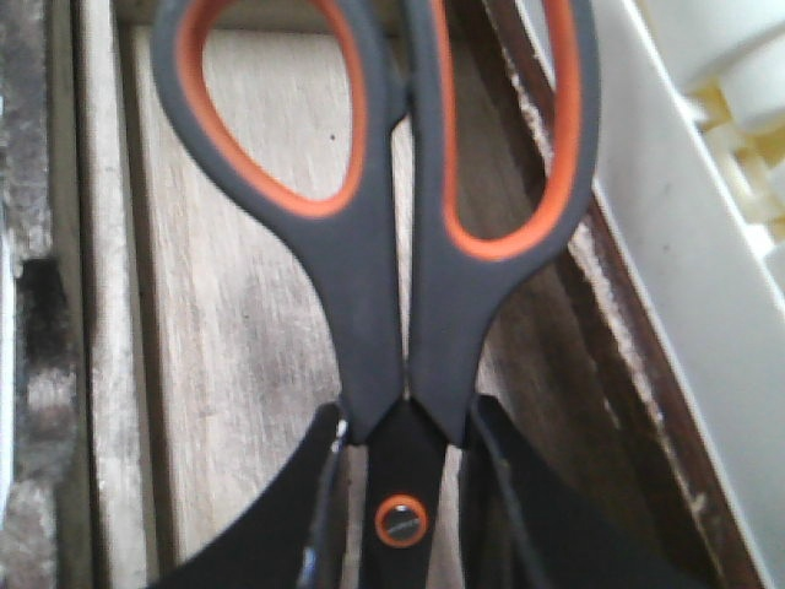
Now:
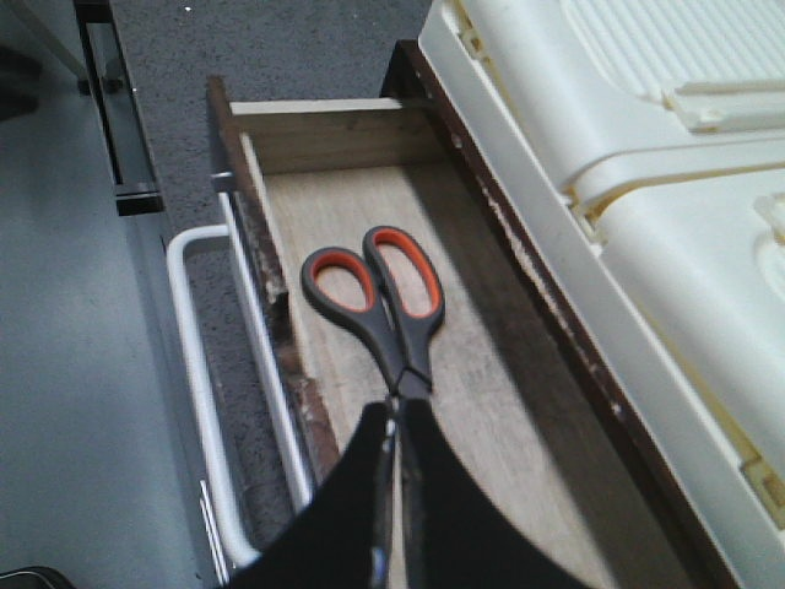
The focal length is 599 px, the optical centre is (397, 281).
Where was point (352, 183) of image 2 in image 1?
[299, 57]
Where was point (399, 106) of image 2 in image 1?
out of view
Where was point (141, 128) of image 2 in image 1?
out of view
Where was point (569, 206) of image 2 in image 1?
[702, 127]
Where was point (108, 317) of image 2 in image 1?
hidden
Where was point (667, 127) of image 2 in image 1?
out of view
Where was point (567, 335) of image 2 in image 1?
[648, 411]
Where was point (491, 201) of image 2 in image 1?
[522, 104]
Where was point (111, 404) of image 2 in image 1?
hidden
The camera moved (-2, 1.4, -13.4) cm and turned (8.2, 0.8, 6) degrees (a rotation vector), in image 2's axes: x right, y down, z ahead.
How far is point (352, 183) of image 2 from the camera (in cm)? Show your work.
Match in image 1: (299, 57)
Lens distortion: small
Without the rotation = (299, 57) rotated by (-8.2, -0.8, -6) degrees = (277, 161)
Shift in x = 277 - 352 = -75 px
Pixels from centre = 277 - 397 = -120 px
Depth = (focal length * move right - pixels from centre * move ahead) / shift = (599 * (-2) - (-120) * (-13.4)) / (-75) = (-1198 - 1608) / (-75) = -2806 / (-75) = 37.4 cm
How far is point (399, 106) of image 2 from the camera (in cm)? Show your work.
Match in image 1: out of view, so can't triangulate
Depth ≈ 35.2 cm
